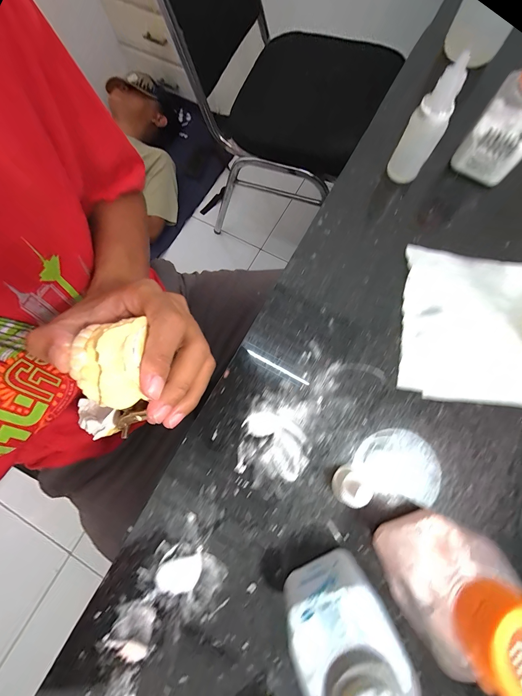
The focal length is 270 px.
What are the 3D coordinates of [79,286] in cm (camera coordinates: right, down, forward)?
(-17.2, -5.8, 25.4)

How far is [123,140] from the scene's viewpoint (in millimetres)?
289

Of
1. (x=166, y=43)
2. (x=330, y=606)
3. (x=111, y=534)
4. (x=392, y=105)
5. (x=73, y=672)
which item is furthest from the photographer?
(x=166, y=43)

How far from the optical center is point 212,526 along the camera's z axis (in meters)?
0.161

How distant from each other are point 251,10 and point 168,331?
3.056 feet

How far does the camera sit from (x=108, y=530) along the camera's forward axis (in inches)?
14.87

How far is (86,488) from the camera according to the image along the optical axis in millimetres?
372

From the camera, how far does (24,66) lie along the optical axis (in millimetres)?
176

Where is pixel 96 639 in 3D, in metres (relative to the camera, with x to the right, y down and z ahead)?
(-0.091, 0.161, 0.148)

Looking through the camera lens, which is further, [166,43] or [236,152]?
[166,43]

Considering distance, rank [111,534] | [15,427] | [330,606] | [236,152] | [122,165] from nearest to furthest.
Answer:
[330,606], [15,427], [122,165], [111,534], [236,152]

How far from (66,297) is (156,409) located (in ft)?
0.545

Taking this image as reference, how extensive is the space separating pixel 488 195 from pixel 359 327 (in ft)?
0.567

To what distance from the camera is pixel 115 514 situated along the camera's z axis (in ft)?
1.196

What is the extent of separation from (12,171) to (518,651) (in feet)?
1.155

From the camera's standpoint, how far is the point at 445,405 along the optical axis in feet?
0.571

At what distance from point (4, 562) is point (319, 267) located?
153.3 cm

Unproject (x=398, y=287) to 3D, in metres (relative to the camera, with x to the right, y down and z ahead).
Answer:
(0.100, -0.044, 0.196)

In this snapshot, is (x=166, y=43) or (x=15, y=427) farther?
(x=166, y=43)

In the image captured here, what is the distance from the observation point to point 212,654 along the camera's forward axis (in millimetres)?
146

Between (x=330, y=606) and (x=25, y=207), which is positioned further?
(x=25, y=207)

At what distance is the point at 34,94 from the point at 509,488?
40.3 centimetres

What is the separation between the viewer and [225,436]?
174 mm
